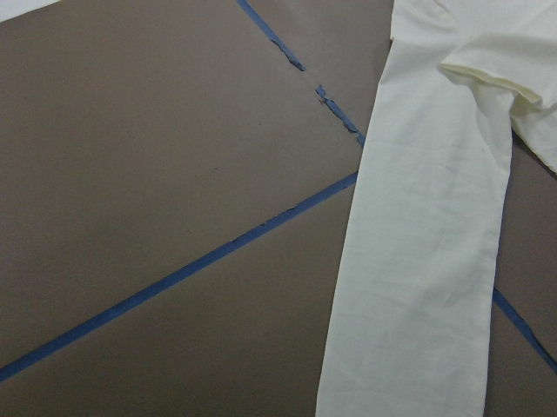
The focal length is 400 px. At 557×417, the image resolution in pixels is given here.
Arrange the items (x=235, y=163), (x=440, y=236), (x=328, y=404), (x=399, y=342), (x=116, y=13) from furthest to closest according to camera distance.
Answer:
(x=116, y=13), (x=235, y=163), (x=440, y=236), (x=399, y=342), (x=328, y=404)

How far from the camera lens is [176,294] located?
34.3 centimetres

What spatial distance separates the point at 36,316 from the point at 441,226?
1.181ft

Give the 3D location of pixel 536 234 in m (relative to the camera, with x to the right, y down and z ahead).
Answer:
(0.238, 0.022, 0.372)

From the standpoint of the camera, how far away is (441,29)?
48.9 cm

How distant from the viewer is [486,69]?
0.461 meters

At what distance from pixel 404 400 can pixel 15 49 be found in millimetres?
543

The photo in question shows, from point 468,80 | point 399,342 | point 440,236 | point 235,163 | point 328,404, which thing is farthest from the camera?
point 468,80

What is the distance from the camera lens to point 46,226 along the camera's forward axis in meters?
0.369

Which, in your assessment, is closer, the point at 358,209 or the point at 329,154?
the point at 358,209

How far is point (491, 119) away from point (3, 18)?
575 mm

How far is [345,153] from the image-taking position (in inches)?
16.13

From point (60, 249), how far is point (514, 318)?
396 millimetres

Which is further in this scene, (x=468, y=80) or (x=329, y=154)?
(x=468, y=80)

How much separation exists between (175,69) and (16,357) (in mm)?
322

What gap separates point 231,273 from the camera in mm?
352

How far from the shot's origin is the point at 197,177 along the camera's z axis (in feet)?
1.294

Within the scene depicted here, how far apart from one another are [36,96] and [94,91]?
0.062 meters

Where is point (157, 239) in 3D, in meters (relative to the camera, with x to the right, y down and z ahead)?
(-0.109, 0.026, 0.365)

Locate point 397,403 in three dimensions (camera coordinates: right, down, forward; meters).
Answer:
(0.090, 0.146, 0.306)

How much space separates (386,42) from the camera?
0.480 meters

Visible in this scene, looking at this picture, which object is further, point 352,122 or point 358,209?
point 352,122

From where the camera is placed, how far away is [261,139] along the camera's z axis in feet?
1.362
